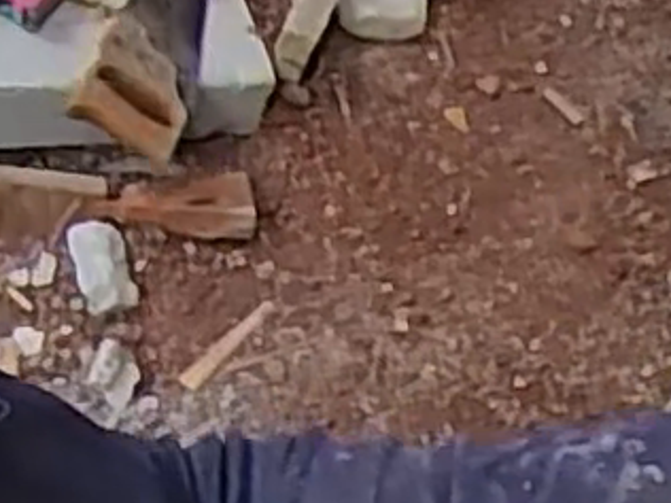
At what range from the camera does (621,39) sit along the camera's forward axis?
51.35 inches

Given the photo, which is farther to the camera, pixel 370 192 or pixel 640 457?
pixel 370 192

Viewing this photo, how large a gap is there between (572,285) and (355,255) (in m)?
0.182

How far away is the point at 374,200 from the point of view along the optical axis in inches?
46.51

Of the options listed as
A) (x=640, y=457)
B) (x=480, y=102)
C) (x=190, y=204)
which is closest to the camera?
(x=640, y=457)

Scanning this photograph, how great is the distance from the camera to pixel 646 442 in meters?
0.366

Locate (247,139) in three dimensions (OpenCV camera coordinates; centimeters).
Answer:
(-7.6, -9.7, 120.0)

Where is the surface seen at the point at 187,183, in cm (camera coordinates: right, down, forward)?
(-11.8, -5.4, 110.7)

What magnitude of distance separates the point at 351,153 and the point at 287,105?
0.070m

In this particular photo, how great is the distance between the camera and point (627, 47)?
1297 mm

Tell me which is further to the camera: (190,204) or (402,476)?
(190,204)

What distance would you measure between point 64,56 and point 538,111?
42.6 cm

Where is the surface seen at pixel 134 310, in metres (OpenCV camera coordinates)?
(-0.159, 0.047, 1.090)

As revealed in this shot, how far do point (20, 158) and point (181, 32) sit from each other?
0.565ft

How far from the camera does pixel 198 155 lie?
1218mm

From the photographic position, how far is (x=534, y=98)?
1.266 metres

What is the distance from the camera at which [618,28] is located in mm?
1313

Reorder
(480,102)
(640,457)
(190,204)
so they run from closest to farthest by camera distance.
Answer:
(640,457) < (190,204) < (480,102)

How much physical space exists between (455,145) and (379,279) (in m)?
0.160

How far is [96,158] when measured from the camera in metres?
1.160

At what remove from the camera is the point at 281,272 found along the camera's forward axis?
1129 mm
